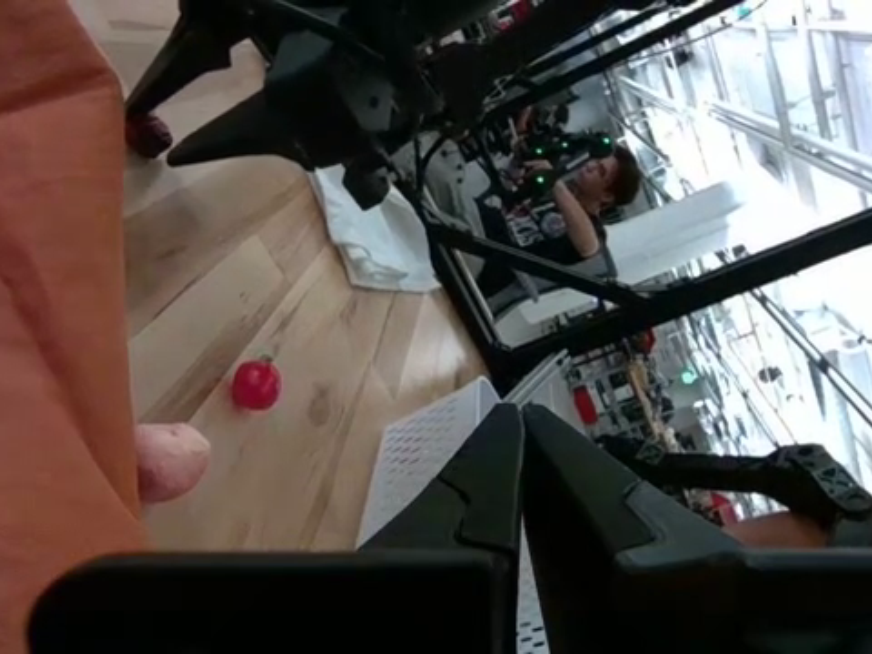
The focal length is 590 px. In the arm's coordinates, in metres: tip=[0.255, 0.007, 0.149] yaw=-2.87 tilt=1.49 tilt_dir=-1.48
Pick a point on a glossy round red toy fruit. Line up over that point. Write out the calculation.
Glossy round red toy fruit: at (257, 384)
Going straight down, the gripper lands at: (27, 615)
Error right in the picture ≈ 0.042 m
Error up in the picture ≈ 0.159 m
Picture right, in the arm's axes = (cos(yaw), sin(yaw)) = (cos(-2.87), sin(-2.87)) = (-0.963, -0.268)
Picture up, in the arm's axes = (-sin(yaw), cos(yaw)) = (0.268, -0.963)
Move = error right * picture right + error up * picture up = 0.042 * (-0.963, -0.268) + 0.159 * (0.268, -0.963) = (0.002, -0.164) m
Goal = tip + move = (0.255, 0.007) + (0.002, -0.164) = (0.257, -0.157) m
Distance to move = sqrt(0.002^2 + (-0.164)^2) = 0.164 m
Lined up already (within 0.02 m)? 0.164 >= 0.02, so no
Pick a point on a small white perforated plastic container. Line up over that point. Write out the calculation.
Small white perforated plastic container: at (429, 435)
Going straight down, the gripper lands at: (27, 615)
Error right in the picture ≈ 0.162 m
Error up in the picture ≈ 0.228 m
Picture right, in the arm's axes = (cos(yaw), sin(yaw)) = (cos(-2.87), sin(-2.87)) = (-0.963, -0.268)
Picture up, in the arm's axes = (-sin(yaw), cos(yaw)) = (0.268, -0.963)
Move = error right * picture right + error up * picture up = 0.162 * (-0.963, -0.268) + 0.228 * (0.268, -0.963) = (-0.095, -0.263) m
Goal = tip + move = (0.255, 0.007) + (-0.095, -0.263) = (0.160, -0.256) m
Distance to move = sqrt((-0.095)^2 + (-0.263)^2) = 0.280 m
Lined up already (within 0.02 m)? 0.280 >= 0.02, so no
